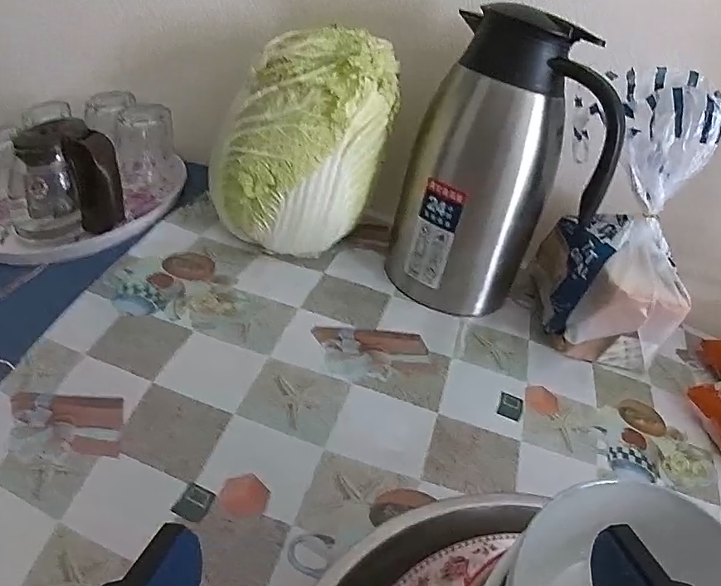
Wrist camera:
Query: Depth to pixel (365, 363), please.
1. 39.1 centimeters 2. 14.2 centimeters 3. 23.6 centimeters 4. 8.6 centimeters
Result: 1.
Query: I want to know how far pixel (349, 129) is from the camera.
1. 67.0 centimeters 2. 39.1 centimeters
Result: 2.
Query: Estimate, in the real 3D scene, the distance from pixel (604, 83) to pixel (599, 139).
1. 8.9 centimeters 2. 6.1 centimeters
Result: 2.
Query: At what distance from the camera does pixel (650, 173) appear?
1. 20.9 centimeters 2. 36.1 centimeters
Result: 2.
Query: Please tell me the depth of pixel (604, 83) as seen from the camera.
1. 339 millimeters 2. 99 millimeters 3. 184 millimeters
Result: 1.
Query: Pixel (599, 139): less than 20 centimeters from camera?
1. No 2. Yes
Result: 1.
